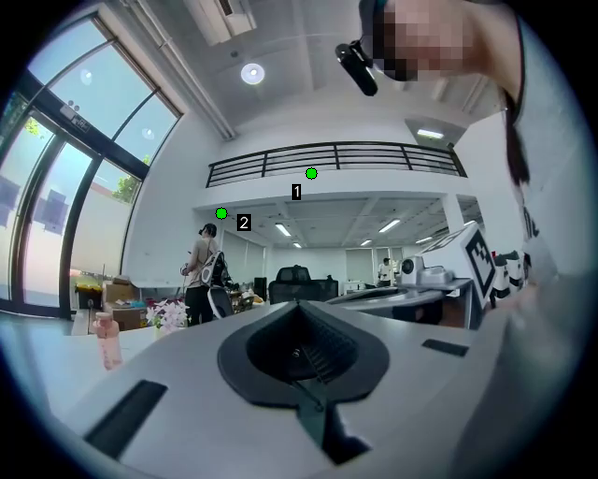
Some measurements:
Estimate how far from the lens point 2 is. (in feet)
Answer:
11.4 feet
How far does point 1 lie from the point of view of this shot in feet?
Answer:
7.2 feet
